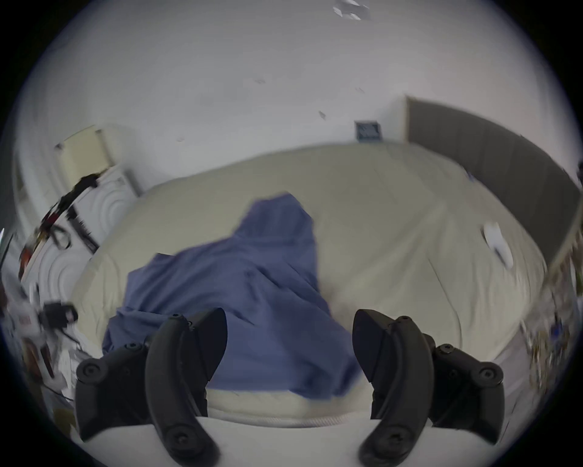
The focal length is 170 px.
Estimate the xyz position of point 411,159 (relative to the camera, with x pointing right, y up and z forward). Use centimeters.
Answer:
(57.1, 35.5, 64.6)

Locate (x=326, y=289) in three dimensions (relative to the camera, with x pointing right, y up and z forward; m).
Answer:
(0.064, -0.102, 0.302)

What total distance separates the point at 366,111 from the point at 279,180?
0.84 m

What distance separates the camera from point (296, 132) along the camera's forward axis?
38.83 inches

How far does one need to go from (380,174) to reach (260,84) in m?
0.87

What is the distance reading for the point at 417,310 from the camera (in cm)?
23.3

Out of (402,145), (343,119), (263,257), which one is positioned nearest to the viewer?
(263,257)

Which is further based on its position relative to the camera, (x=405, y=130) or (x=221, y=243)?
(x=405, y=130)

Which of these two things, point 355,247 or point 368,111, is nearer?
point 355,247

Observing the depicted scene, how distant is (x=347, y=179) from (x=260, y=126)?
0.72 meters

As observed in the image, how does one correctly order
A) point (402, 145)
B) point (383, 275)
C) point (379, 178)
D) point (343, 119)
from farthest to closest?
point (343, 119)
point (402, 145)
point (379, 178)
point (383, 275)

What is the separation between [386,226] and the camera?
0.39 meters

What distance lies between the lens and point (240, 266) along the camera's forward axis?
0.31 m

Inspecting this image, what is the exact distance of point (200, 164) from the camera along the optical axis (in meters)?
1.08

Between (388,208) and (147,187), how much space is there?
1728 mm

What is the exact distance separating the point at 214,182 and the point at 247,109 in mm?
529

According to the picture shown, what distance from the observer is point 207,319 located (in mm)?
65

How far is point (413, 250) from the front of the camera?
32.2cm

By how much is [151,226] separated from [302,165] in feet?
2.40

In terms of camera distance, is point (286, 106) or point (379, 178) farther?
point (286, 106)

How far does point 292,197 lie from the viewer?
0.52 m

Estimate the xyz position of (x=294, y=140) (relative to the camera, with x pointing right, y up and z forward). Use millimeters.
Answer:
(15, 606, 1021)

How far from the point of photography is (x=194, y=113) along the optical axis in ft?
2.73
